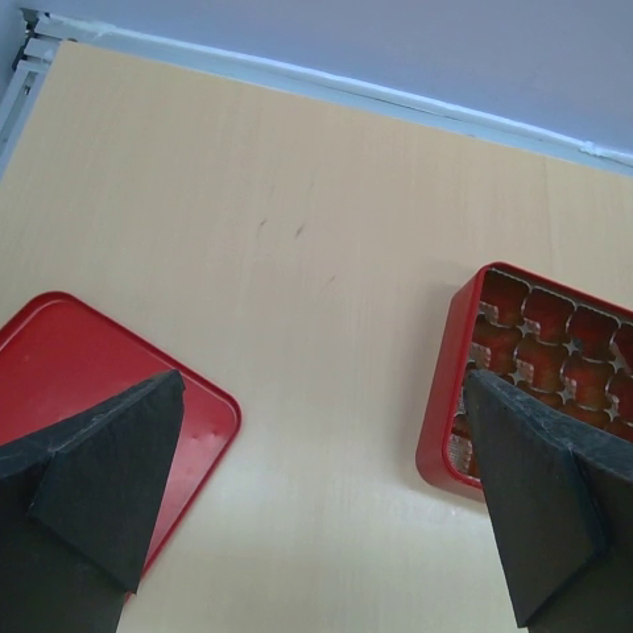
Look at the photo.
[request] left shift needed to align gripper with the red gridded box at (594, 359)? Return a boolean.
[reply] false
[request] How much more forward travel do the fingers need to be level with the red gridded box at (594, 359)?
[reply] 0.170 m
